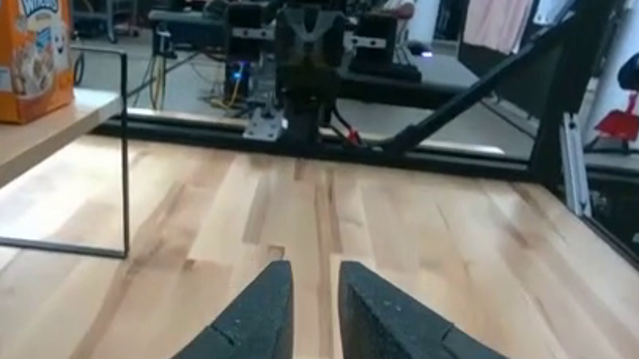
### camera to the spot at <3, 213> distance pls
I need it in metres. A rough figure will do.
0.48

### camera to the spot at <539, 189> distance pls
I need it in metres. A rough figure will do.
0.76

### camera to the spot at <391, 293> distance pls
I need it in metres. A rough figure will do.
0.09

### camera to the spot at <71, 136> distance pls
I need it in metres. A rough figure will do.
0.30

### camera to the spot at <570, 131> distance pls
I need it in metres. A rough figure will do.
0.73

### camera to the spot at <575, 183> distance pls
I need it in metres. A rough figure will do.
0.70

